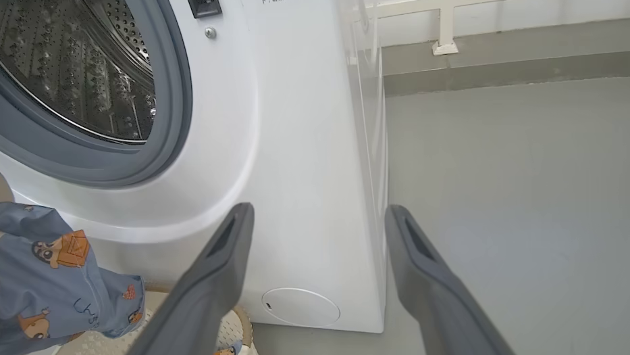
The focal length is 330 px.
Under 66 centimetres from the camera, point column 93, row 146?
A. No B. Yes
B.
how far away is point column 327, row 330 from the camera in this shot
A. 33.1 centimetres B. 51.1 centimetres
B.
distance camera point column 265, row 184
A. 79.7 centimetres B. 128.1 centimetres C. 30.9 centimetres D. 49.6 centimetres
C.
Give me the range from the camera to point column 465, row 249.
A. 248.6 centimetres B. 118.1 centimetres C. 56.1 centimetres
C.
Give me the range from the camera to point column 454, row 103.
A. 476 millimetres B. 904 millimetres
B.
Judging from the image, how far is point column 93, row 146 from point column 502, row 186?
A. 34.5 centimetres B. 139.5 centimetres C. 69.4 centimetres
C.
